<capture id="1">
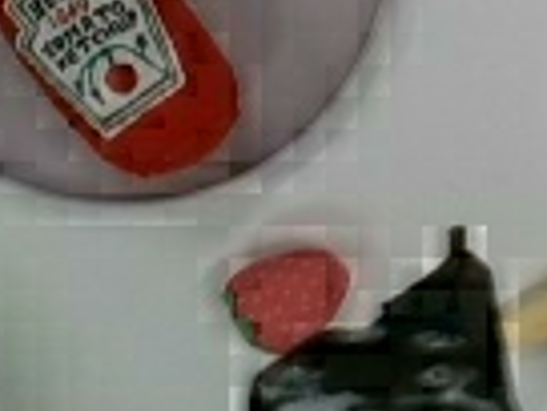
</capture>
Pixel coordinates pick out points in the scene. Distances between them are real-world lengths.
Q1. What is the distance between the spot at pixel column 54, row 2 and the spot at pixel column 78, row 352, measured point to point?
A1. 0.170m.

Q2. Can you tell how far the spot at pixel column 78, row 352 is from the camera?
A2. 0.583m.

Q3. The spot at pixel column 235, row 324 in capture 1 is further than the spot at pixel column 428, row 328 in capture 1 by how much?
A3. 0.438m.

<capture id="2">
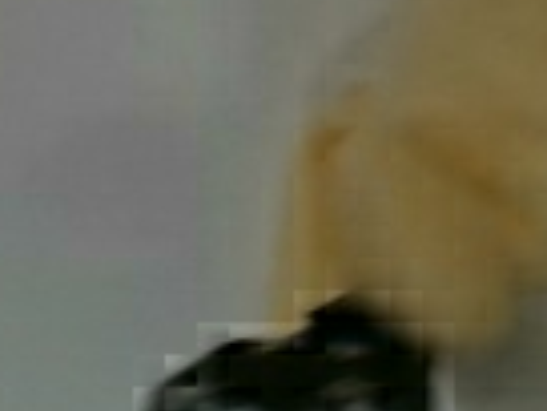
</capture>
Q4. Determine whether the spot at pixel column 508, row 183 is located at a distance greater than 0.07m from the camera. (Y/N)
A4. Y.

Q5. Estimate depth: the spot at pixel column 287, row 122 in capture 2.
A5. 0.172m.

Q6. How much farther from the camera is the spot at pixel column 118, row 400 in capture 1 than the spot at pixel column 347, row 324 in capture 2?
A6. 0.447m.

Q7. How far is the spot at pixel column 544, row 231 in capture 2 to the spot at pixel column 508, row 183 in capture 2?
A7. 0.007m.

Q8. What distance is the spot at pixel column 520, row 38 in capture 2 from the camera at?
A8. 0.151m.

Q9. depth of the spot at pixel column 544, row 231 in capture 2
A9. 0.151m.

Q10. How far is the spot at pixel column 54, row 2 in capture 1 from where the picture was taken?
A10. 0.495m.

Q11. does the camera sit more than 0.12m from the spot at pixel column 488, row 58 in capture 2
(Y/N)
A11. Y.

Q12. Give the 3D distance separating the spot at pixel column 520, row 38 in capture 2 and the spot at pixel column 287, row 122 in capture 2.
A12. 0.037m.

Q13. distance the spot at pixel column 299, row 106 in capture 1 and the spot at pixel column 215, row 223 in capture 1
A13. 0.066m.

